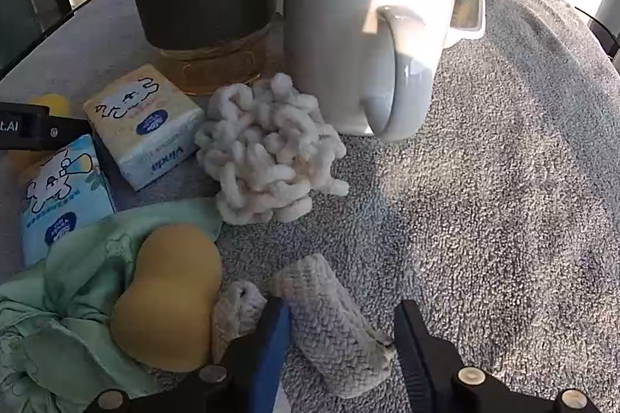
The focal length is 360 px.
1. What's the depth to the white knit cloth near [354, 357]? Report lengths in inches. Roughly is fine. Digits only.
5
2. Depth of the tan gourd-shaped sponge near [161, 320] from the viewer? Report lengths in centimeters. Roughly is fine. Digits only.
10
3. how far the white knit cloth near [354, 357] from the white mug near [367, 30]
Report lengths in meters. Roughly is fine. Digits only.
0.13
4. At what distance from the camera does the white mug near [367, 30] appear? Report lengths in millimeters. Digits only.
139
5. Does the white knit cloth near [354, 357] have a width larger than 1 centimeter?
yes
